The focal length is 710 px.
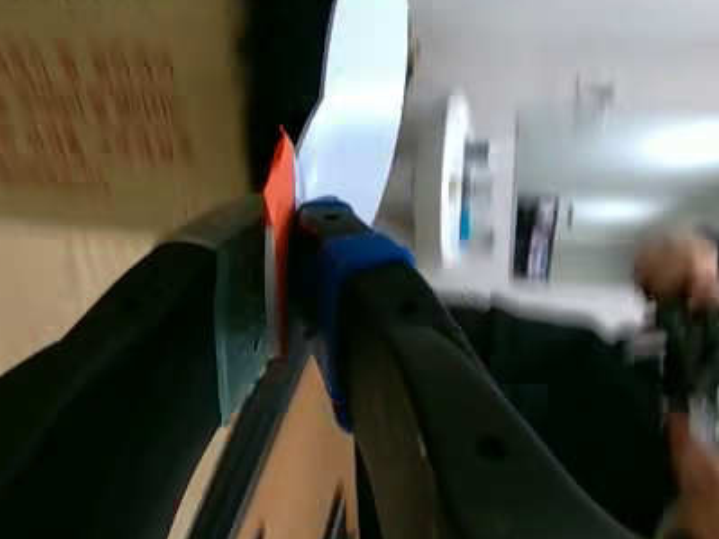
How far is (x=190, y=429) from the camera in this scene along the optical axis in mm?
95

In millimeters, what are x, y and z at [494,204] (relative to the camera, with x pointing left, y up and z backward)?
(-471, 228, -2456)

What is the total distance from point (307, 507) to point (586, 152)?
84.75 inches

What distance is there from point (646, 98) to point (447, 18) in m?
0.733

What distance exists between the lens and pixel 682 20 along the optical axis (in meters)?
2.058

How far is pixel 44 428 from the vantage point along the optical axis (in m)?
0.066

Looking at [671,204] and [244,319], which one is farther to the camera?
[671,204]

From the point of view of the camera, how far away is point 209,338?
0.096 metres

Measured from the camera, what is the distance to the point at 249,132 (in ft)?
0.411

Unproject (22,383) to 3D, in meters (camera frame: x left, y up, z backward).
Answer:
(0.034, -0.011, -0.072)

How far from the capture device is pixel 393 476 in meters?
0.079

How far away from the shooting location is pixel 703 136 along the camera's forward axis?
2.373 metres

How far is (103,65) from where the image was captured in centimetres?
12.3

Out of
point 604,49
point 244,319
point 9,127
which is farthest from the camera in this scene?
point 604,49

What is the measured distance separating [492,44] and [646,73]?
1.723 feet

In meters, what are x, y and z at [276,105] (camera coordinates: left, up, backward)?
(0.014, 0.028, -0.120)

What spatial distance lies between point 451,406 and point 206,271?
0.039 m

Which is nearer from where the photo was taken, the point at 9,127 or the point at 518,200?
the point at 9,127

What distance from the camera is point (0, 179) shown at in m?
0.150

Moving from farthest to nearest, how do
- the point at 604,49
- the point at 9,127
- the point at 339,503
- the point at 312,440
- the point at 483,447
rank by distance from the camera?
the point at 604,49 → the point at 339,503 → the point at 312,440 → the point at 9,127 → the point at 483,447

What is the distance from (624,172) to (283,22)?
2.588 meters

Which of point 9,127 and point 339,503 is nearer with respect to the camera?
point 9,127

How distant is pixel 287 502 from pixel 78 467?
51.0 cm
